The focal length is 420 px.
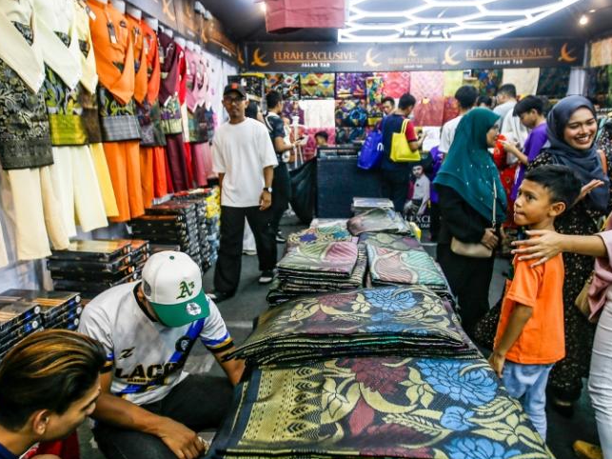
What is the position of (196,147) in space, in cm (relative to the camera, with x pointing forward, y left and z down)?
(432, 115, -86)

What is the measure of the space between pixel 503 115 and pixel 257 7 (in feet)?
11.4

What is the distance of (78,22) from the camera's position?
7.62 ft

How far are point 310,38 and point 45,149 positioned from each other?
6655mm

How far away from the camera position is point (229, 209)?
3.56 meters

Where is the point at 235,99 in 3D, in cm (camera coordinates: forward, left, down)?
(333, 57, -103)

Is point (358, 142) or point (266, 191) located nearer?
point (266, 191)

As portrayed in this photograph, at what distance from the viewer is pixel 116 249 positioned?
263 cm

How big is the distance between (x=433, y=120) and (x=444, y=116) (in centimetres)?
21

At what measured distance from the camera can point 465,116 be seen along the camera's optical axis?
2353mm

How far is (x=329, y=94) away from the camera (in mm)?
8077

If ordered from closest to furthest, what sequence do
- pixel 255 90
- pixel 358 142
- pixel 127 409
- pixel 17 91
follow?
1. pixel 127 409
2. pixel 17 91
3. pixel 255 90
4. pixel 358 142

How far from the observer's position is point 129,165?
3017 millimetres

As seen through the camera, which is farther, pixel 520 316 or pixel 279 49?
pixel 279 49

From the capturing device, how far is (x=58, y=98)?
216 cm

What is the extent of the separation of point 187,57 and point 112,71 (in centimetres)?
185

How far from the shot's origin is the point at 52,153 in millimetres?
2124

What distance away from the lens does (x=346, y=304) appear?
1.17 meters

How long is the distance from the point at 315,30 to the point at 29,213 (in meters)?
6.30

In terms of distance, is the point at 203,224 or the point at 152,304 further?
the point at 203,224

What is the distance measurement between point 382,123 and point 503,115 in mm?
1252

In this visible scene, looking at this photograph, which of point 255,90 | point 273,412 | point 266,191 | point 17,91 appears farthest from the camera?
point 255,90

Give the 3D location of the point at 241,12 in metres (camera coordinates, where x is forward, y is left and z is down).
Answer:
(5.77, 0.90, -2.97)
